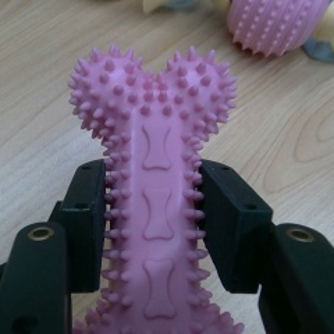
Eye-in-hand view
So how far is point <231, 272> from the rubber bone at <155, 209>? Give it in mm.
Somewhere around 24 mm.
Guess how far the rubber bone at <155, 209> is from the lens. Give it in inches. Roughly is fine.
Maybe 3 in.
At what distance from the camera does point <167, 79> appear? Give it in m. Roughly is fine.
It's roughly 0.09 m from the lens.
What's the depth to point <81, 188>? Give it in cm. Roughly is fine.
About 8 cm.
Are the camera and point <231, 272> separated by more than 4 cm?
yes
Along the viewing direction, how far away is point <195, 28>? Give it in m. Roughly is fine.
Maybe 0.22 m.
